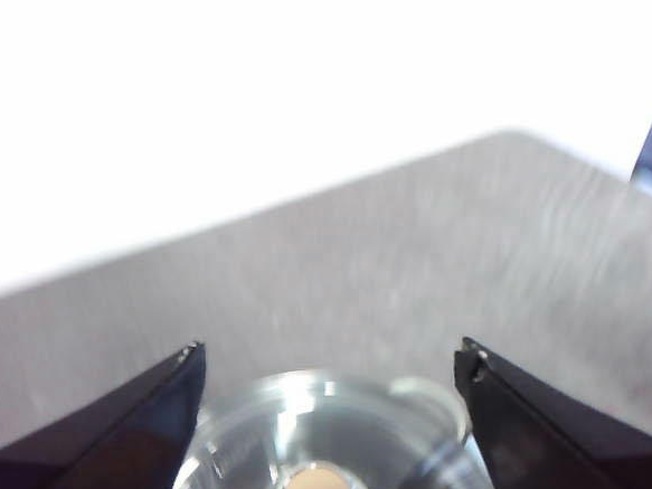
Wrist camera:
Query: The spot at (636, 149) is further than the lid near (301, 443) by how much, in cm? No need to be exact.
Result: 123cm.
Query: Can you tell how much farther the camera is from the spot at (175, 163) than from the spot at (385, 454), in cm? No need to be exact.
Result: 32cm.
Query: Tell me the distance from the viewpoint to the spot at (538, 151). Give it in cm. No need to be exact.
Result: 104cm.
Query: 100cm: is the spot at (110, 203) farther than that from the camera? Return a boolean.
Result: False
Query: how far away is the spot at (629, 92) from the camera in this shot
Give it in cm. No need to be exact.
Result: 137cm.
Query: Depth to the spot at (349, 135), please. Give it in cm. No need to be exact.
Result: 87cm.
